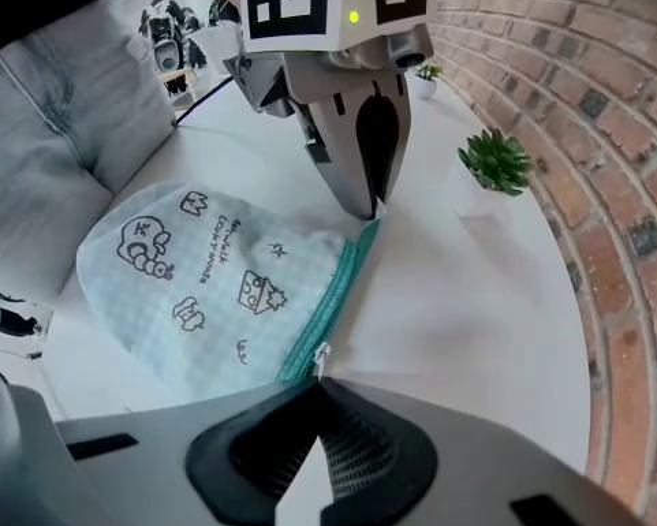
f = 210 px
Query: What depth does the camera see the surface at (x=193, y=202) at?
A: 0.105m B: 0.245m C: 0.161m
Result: A: 0.105m
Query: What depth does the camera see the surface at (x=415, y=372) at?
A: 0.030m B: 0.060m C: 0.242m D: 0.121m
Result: D: 0.121m
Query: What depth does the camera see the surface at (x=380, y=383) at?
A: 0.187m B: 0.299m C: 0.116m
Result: C: 0.116m
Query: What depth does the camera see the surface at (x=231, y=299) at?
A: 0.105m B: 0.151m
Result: A: 0.105m
